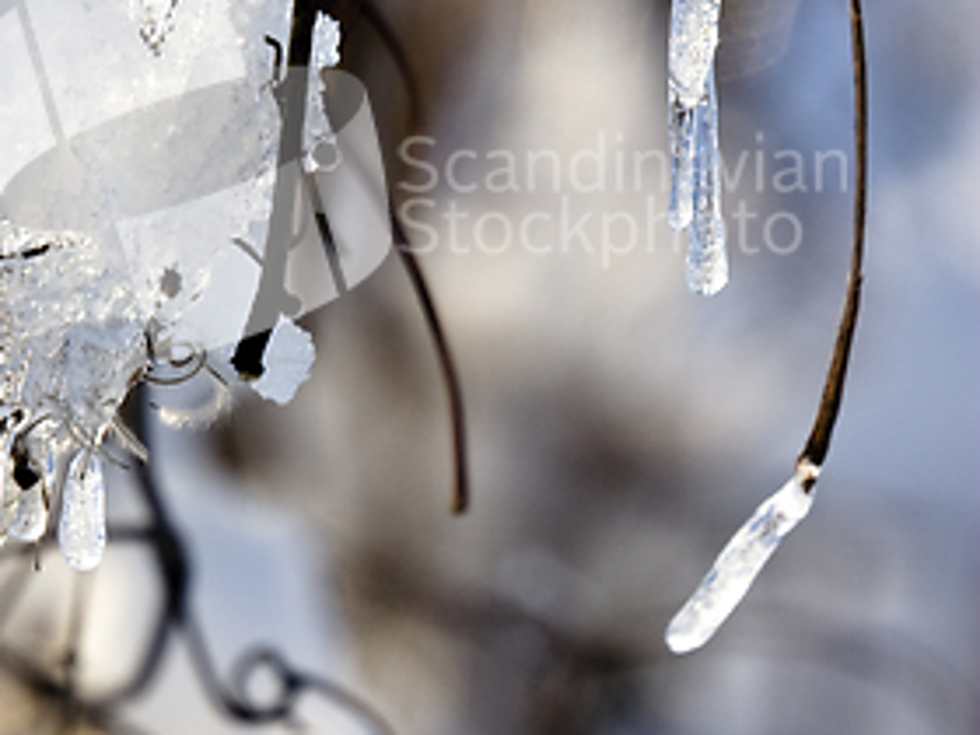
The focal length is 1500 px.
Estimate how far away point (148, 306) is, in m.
0.14
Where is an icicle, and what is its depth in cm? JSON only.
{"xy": [701, 33], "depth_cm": 14.6}
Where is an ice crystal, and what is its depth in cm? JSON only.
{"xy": [740, 565], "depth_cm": 12.7}
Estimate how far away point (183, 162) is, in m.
0.14
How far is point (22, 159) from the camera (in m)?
0.14
